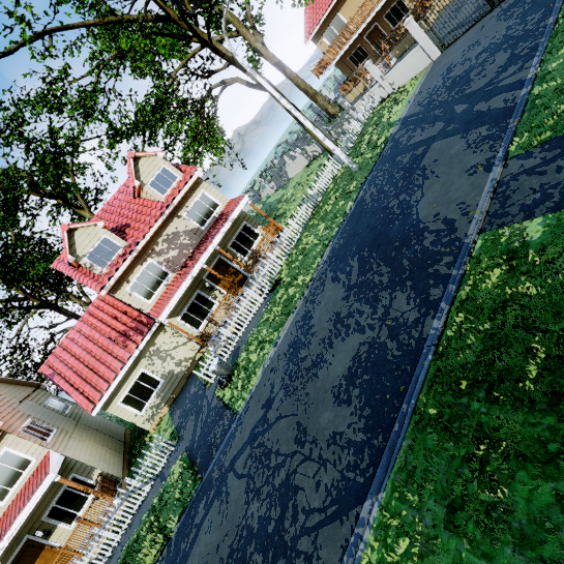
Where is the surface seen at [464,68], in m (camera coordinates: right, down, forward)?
(7.54, -8.82, 13.09)

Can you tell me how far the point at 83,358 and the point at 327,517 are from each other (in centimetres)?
1693

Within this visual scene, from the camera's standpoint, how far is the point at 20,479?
49.9 feet

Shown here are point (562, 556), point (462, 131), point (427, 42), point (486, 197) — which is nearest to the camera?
point (562, 556)

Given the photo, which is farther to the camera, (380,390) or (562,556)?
(380,390)

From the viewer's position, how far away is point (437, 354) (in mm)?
6097

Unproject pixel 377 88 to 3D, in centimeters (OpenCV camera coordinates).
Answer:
(611, -1239, 2053)

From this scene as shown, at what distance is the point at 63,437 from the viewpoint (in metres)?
17.6

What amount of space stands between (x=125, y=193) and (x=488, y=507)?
73.0 ft

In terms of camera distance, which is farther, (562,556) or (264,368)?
(264,368)

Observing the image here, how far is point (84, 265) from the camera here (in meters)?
16.7

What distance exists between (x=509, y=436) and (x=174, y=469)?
494 inches

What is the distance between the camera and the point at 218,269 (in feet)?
63.9

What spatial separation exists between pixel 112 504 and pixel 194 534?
25.3 feet

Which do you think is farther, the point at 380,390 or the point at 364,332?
the point at 364,332

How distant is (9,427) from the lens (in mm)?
15592

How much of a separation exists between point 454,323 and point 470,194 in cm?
388

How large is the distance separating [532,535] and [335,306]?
23.4 ft

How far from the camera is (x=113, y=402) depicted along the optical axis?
17.6m

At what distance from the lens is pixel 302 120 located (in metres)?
15.3

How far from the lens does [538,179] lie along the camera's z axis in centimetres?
639

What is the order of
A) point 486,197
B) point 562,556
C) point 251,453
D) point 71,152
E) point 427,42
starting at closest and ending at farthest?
point 562,556 → point 486,197 → point 251,453 → point 427,42 → point 71,152

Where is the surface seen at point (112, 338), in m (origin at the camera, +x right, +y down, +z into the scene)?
(-9.21, 3.07, 18.56)
